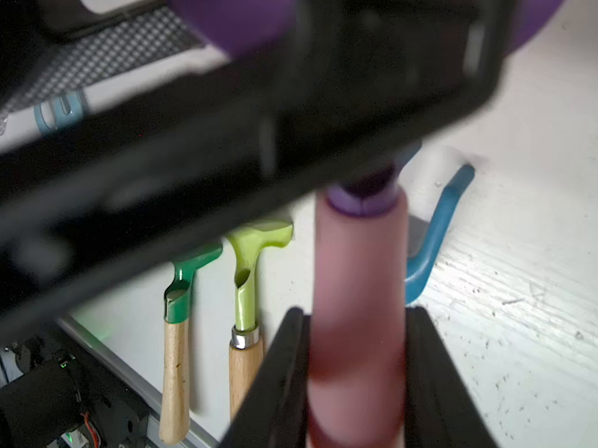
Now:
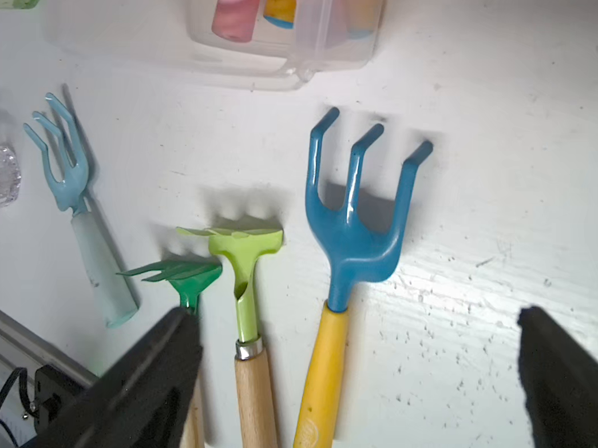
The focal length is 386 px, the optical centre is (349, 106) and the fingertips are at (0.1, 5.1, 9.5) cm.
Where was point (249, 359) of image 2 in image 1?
[245, 348]
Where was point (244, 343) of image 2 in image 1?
[241, 331]
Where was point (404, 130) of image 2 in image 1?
[444, 149]
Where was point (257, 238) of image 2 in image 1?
[265, 229]
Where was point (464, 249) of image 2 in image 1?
[492, 284]
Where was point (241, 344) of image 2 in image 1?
[238, 331]
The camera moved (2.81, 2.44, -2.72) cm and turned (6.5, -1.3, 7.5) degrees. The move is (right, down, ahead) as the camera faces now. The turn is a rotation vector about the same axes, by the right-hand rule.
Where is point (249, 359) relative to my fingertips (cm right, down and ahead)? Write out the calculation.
Match in image 1: (245, 348)
Lens distortion: small
With the camera's turn undone = (245, 348) rotated by (-6.5, 1.3, -7.5) degrees = (284, 425)
Shift in y = 425 - 359 = 66 px
Pixels from centre = 425 - 106 = 319 px
Depth = (focal length * move down - pixels from centre * move ahead) / shift = (386 * 2.44 - 319 * (-2.72)) / 66 = (941.84 - (-867.68)) / 66 = 1809.52 / 66 = 27.4 cm
Right of the camera: about -7.1 cm
Down from the camera: about 16.7 cm
Offset = (right, down, depth) - fingertips = (-7.1, 16.7, 27.4) - (0.1, 5.1, 9.5) = (-7.2, 11.6, 17.9) cm
If I closed now, would that point be between the fingertips? no
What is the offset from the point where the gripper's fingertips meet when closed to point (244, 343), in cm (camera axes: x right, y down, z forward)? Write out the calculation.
Match in image 1: (241, 331)
Lens distortion: small
With the camera's turn undone = (241, 331) rotated by (-6.5, 1.3, -7.5) degrees = (278, 406)
Shift in y = 406 - 343 = 63 px
Pixels from centre = 406 - 106 = 300 px
Depth = (focal length * move down - pixels from centre * move ahead) / shift = (386 * 2.44 - 300 * (-2.72)) / 63 = (941.84 - (-816)) / 63 = 1757.84 / 63 = 27.9 cm
Right of the camera: about -7.6 cm
Down from the camera: about 16.0 cm
Offset = (right, down, depth) - fingertips = (-7.6, 16.0, 27.9) - (0.1, 5.1, 9.5) = (-7.7, 10.9, 18.4) cm
If I closed now, would that point be between the fingertips? no
